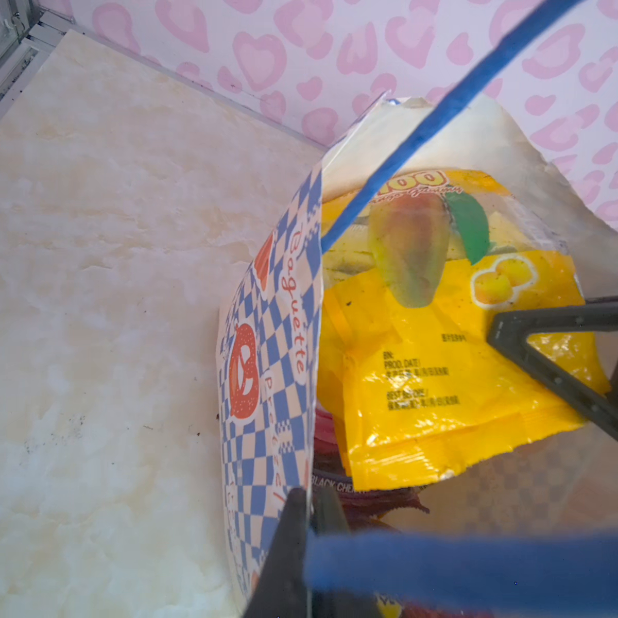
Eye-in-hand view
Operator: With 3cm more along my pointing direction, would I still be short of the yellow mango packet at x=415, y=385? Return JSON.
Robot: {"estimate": true}
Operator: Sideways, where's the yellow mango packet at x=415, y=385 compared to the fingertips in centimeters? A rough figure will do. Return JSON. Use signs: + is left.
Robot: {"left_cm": -5}
